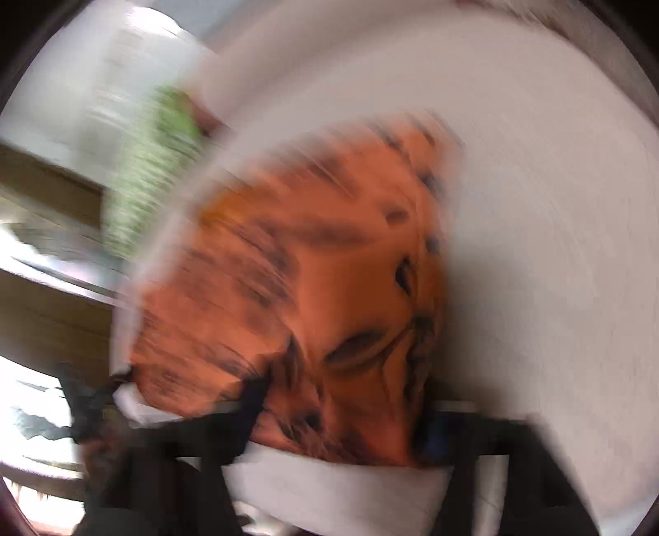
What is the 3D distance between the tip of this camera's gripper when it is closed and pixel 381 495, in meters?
0.083

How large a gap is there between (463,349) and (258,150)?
1.072ft

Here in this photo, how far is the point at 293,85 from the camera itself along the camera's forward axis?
0.365m

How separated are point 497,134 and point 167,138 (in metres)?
0.704

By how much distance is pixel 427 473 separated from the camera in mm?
90

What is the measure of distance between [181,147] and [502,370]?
28.56 inches

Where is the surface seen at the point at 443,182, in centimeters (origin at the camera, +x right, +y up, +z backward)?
(6.8, 6.2, -13.5)

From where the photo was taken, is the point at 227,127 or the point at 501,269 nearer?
the point at 501,269

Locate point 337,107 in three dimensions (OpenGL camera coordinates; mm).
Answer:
(7, 194, -230)

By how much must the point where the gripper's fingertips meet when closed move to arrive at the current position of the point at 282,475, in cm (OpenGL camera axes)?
(-3.4, -9.0, -0.4)

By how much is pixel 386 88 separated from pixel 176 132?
1.946 feet

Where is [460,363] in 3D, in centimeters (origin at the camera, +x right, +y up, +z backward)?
(5.9, -3.6, -10.2)

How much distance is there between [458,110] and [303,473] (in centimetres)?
27.7

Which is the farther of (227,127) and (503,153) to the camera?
(227,127)

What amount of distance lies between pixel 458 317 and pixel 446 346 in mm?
15

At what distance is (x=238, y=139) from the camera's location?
39.4 centimetres

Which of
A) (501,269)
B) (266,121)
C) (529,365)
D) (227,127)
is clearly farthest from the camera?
(227,127)

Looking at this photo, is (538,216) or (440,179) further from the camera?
(440,179)

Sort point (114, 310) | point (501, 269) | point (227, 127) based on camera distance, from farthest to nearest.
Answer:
point (114, 310), point (227, 127), point (501, 269)

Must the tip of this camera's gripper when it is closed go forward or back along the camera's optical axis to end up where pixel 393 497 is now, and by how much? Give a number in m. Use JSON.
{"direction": "back", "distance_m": 0.036}

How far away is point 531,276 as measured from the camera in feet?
0.304

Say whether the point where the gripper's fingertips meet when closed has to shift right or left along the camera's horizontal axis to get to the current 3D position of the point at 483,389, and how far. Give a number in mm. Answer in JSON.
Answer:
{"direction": "right", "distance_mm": 66}

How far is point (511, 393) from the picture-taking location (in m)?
0.083

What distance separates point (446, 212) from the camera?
0.129m

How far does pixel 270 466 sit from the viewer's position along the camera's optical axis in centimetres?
14.0

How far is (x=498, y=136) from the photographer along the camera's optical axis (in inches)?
4.72

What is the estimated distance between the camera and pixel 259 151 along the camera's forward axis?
0.968 feet
